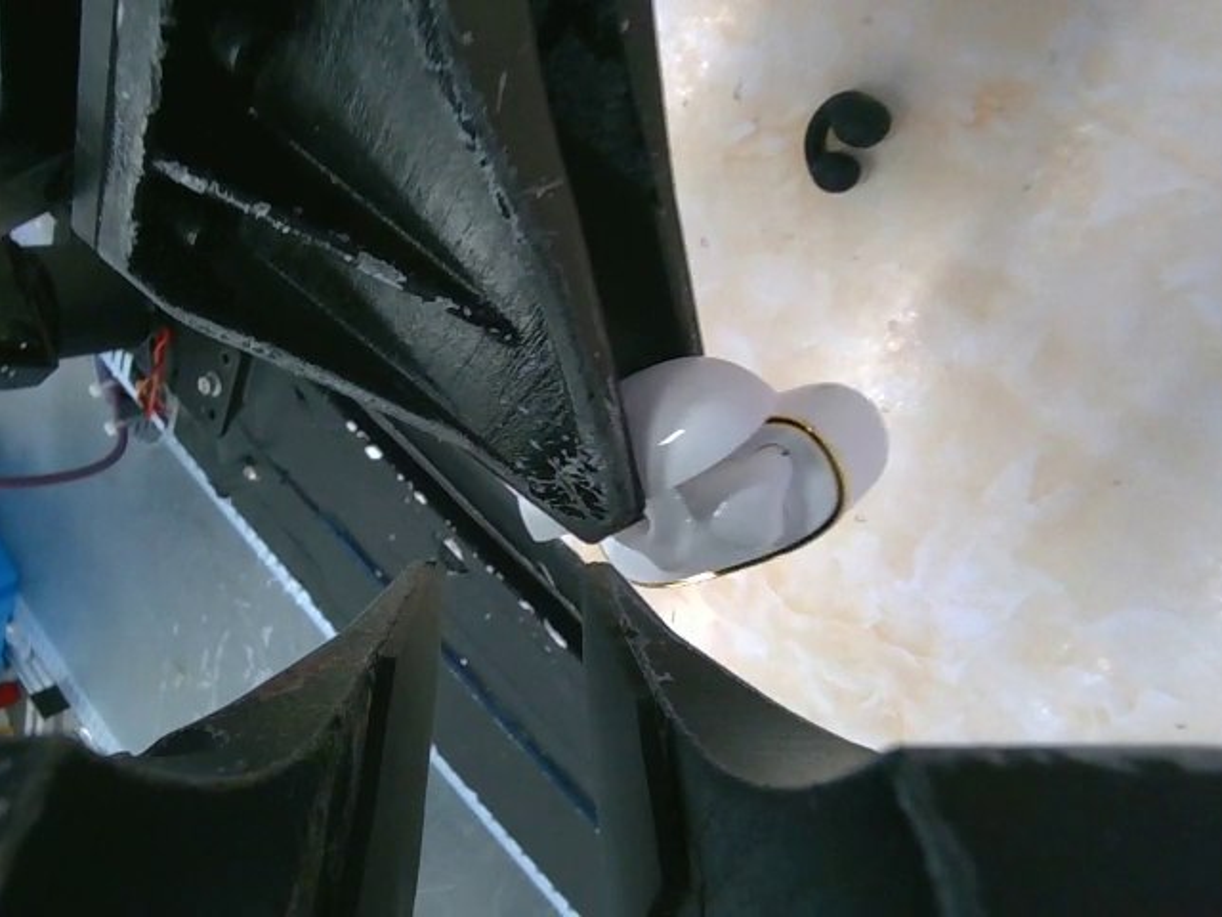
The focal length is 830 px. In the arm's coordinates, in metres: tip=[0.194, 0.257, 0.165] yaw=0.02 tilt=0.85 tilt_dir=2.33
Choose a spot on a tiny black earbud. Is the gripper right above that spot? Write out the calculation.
Tiny black earbud: pixel (850, 115)
Going straight down, the gripper lands at: (806, 426)
Error right in the image ~ 0.009 m
Error up in the image ~ 0.092 m
Image right, in the arm's axes = (cos(yaw), sin(yaw)) = (cos(0.02), sin(0.02)) = (1.000, 0.020)
Image up, in the arm's axes = (-sin(yaw), cos(yaw)) = (-0.020, 1.000)
Move = error right * image right + error up * image up = 0.009 * (1.000, 0.020) + 0.092 * (-0.020, 1.000) = (0.007, 0.092) m
Target = tip + move = (0.194, 0.257) + (0.007, 0.092) = (0.201, 0.349) m
Distance to move = sqrt(0.007**2 + 0.092**2) = 0.092 m
Lined up (within 0.02 m)? 0.092 >= 0.02, so no
